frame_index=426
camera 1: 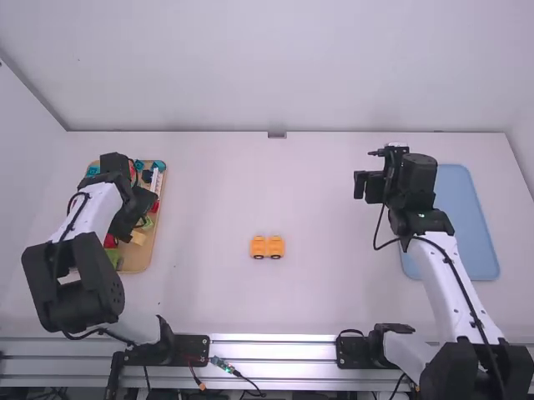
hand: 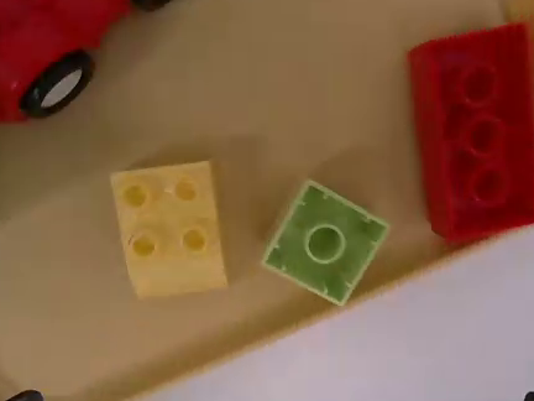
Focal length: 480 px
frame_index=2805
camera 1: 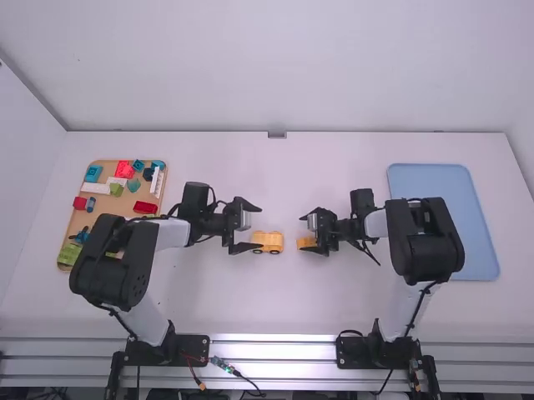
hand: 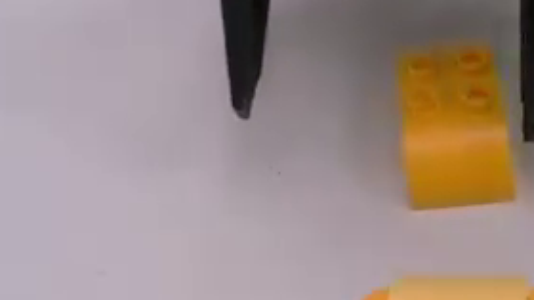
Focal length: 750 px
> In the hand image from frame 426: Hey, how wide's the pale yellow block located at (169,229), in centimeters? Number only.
3.3
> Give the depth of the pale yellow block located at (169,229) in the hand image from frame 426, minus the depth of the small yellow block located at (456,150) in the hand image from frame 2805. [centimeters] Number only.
-5.8
